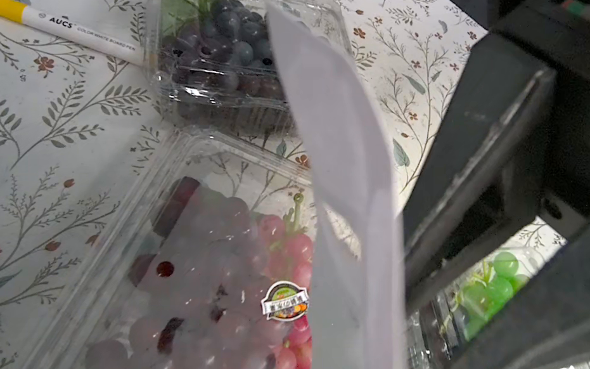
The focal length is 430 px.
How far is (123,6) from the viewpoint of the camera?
0.424 metres

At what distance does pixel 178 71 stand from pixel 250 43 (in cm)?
6.6

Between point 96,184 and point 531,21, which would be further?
point 96,184

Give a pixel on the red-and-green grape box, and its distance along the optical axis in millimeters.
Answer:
[175,349], 237 millimeters

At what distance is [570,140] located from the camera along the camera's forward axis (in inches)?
3.93

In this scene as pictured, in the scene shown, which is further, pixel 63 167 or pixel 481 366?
pixel 63 167

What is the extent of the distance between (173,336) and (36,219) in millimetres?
133

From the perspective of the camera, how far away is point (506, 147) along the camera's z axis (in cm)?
9.6

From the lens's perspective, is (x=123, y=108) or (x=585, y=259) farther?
(x=123, y=108)

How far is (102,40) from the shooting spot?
0.379 meters

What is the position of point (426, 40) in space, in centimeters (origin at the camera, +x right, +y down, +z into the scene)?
(17.9, -18.2, 54.8)

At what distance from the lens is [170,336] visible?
0.788 feet

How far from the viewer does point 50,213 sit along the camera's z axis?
31.1 centimetres

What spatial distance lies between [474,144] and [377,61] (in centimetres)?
42.2

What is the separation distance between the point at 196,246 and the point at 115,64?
0.201m

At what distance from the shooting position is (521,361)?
82mm

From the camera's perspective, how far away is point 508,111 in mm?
94

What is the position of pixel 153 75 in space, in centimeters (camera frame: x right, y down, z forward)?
(-9.8, -7.5, 32.5)
